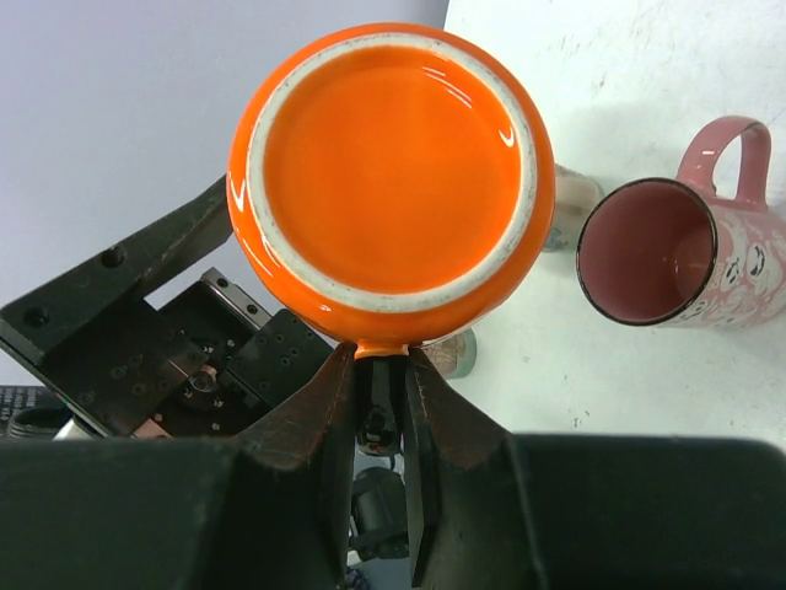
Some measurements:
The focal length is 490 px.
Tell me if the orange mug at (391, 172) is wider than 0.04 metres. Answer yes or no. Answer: yes
